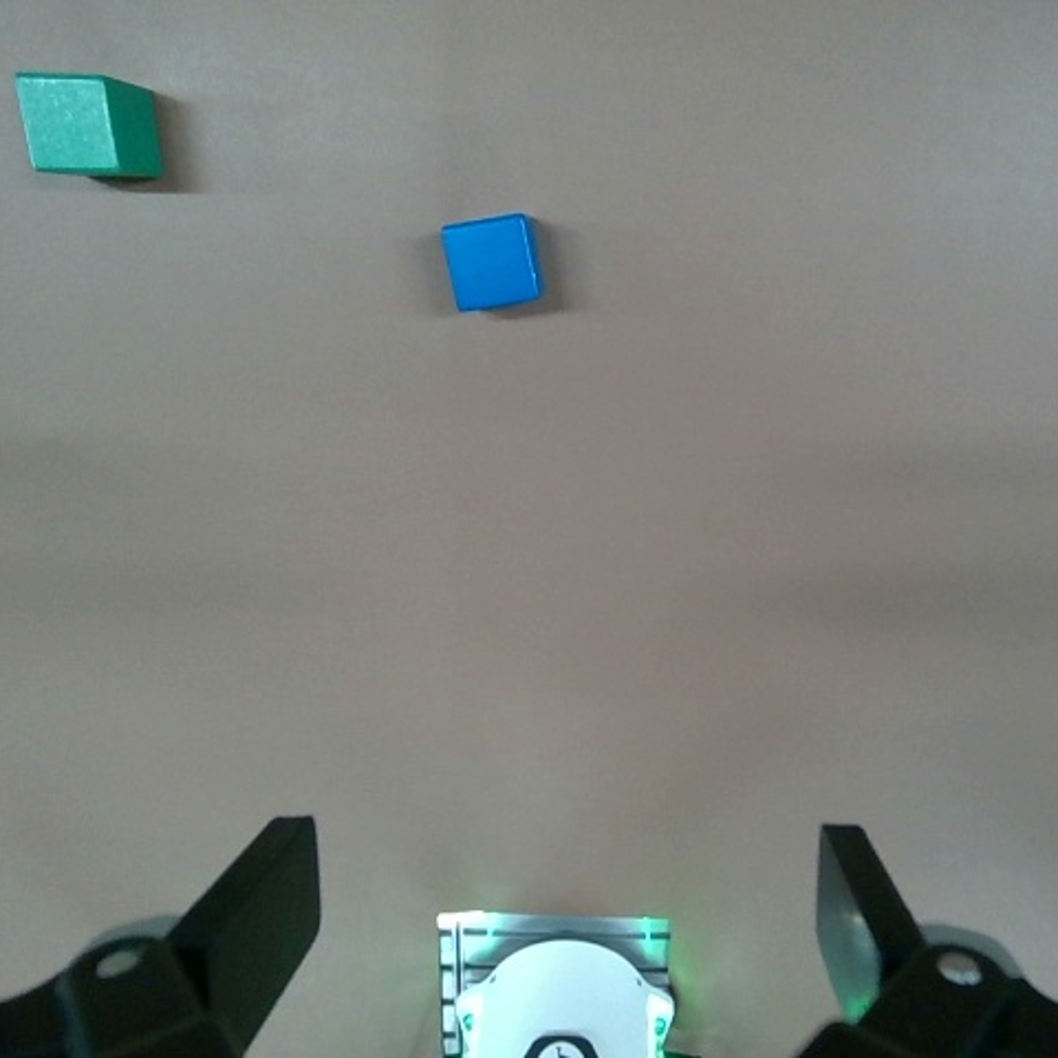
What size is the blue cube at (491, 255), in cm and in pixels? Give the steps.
Real size ≈ 5.1 cm
Edges: (485, 218), (500, 307)
Apparent size = √((500 - 485)² + (307 - 218)²) = 90 px
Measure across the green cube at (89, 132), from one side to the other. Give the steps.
Real size ≈ 5.1 cm
Edges: (89, 76), (89, 175)
Apparent size = 175 - 76 = 99 px
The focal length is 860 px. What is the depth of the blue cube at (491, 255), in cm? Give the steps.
Depth = focal length × real size / apparent size = 860 × 5.1 / 90 = 48.7 cm
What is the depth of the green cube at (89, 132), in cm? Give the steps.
Depth = focal length × real size / apparent size = 860 × 5.1 / 99 = 44.3 cm
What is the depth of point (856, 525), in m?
0.608
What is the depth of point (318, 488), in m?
0.590
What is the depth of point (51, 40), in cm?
49.8
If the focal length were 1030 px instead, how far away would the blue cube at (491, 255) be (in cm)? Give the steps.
Depth = focal length × real size / apparent size = 1030 × 5.1 / 90 = 58.4 cm
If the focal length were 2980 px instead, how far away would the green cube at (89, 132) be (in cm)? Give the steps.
Depth = focal length × real size / apparent size = 2980 × 5.1 / 99 = 153.5 cm
